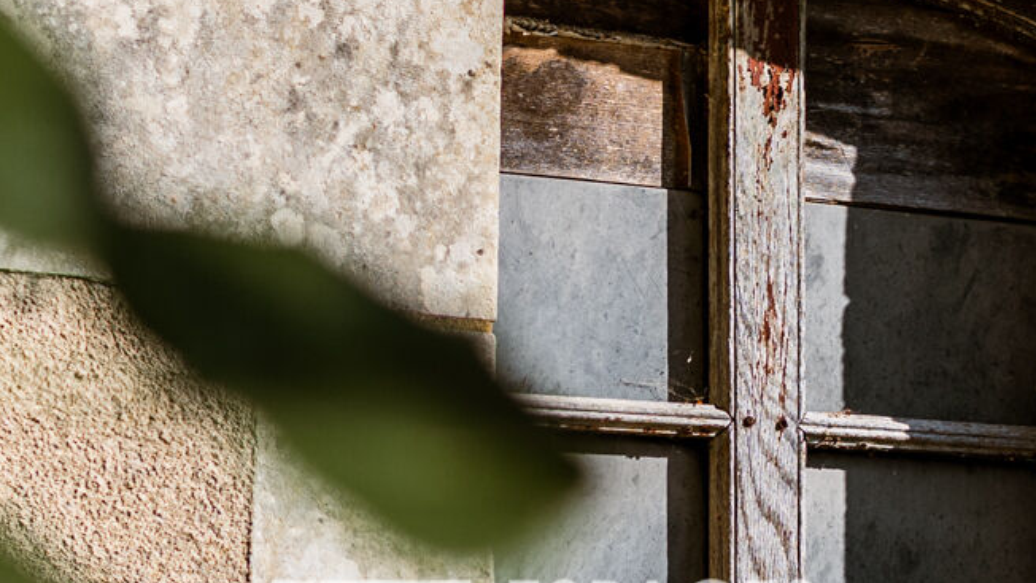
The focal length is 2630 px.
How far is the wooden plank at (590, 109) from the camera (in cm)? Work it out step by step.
Edges: (501, 109), (703, 109)
Actual size ≈ 22.7 cm
Apparent size = 703 - 501 = 202 px
Distance from the camera = focal length · actual size / apparent size = 2630 · 22.7 / 202 = 295.5 cm
